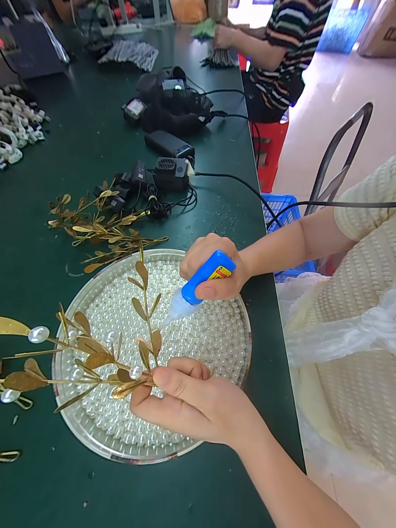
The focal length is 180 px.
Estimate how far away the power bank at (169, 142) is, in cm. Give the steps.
Endpoints: (146, 133), (191, 158)
Physical size ~ 15.5 cm
Size in the image = sqrt((191 - 146)**2 + (158 - 133)**2) = 51 px
Distance from the camera = focal length * physical size / size in the image = 180 * 15.5 / 51 = 54.7 cm
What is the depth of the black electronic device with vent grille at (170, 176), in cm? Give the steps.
Endpoints: (170, 157), (170, 192)
Physical size ~ 8.6 cm
Size in the image = 192 - 157 = 35 px
Distance from the camera = focal length * physical size / size in the image = 180 * 8.6 / 35 = 44.2 cm
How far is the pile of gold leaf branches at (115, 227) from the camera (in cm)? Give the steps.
Endpoints: (49, 203), (167, 239)
Physical size ~ 24.4 cm
Size in the image = sqrt((167 - 49)**2 + (239 - 203)**2) = 123 px
Distance from the camera = focal length * physical size / size in the image = 180 * 24.4 / 123 = 35.7 cm
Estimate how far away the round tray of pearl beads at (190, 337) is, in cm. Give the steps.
Endpoints: (153, 248), (153, 464)
Physical size ~ 32.3 cm
Size in the image = 464 - 248 = 216 px
Distance from the camera = focal length * physical size / size in the image = 180 * 32.3 / 216 = 26.9 cm
